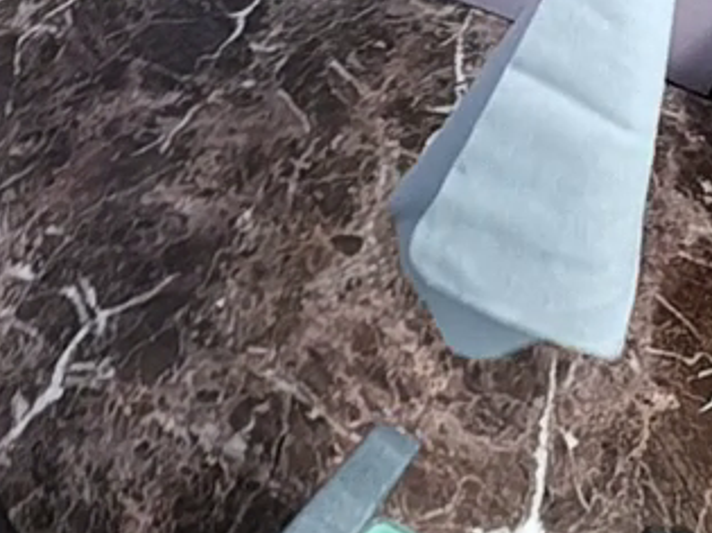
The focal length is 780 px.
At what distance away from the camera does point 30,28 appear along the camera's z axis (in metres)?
0.478

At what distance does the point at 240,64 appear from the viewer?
1.620ft

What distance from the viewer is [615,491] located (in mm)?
346

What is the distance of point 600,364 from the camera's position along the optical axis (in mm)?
393

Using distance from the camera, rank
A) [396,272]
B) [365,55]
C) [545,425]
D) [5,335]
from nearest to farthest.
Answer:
1. [5,335]
2. [545,425]
3. [396,272]
4. [365,55]

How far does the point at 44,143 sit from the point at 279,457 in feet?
0.740

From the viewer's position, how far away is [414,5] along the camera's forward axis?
1.914 feet

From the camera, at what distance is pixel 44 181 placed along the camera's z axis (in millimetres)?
397

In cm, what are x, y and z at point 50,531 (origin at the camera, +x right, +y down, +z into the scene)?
(-12.1, 10.9, 28.5)

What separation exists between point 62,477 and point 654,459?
0.899 feet

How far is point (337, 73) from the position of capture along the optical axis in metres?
0.507

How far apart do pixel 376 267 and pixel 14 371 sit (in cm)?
18.9

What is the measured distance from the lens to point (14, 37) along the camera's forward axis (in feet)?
1.537

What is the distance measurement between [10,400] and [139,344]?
0.216ft

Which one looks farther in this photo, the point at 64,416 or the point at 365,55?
the point at 365,55

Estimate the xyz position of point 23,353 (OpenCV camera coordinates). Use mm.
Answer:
(-151, 42, 332)

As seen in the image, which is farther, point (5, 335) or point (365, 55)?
point (365, 55)

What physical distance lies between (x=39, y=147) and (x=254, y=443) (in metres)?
0.213

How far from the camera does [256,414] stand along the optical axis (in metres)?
0.340

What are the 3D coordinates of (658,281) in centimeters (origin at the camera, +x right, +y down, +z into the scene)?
(18.0, 1.2, 43.9)

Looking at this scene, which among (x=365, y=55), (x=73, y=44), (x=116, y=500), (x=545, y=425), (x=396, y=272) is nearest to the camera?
(x=116, y=500)

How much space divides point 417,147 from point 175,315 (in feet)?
0.631

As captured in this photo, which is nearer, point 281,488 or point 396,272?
point 281,488
